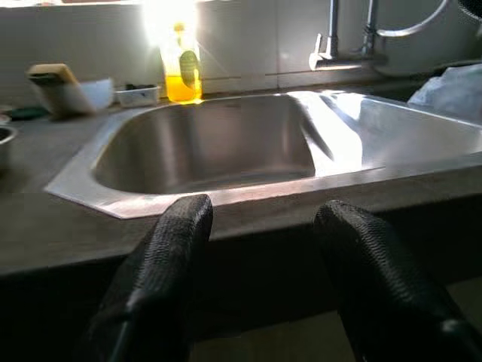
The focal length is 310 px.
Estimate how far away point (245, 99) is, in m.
0.65
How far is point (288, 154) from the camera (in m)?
0.69
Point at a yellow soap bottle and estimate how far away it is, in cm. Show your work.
Pixel: (179, 50)
Edges: (177, 23), (184, 102)
Apparent size = sqrt((184 - 177)^2 + (102 - 23)^2) = 79 px
Real size ≈ 14.6 cm
Depth = focal length * real size / apparent size = 310 * 14.6 / 79 = 57.3 cm
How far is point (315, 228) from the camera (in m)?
0.11
